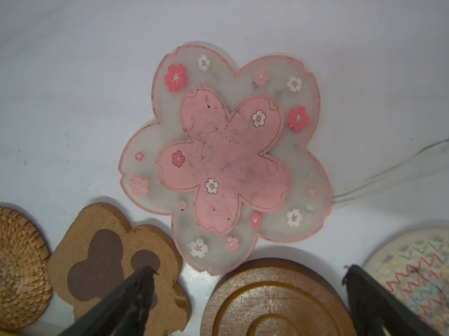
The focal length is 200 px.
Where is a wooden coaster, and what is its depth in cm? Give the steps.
Pixel: (273, 306)
Edge pixels: (207, 303), (343, 303)
Size in pixels = 343 - 207 = 136 px
True size ≈ 9.3 cm
Depth = focal length · true size / size in pixels = 200 · 9.3 / 136 = 13.7 cm
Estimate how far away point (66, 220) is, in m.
0.17
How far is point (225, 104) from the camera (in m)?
0.14
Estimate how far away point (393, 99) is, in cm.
12.4
